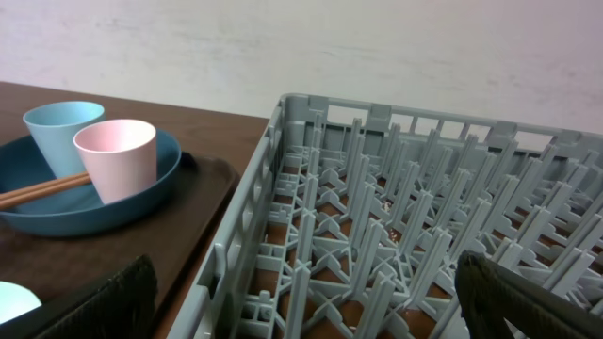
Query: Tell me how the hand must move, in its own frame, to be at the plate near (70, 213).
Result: 202 mm left, 75 mm down and 153 mm forward
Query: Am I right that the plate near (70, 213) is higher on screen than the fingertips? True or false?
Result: true
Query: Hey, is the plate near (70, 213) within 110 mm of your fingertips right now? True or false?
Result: false
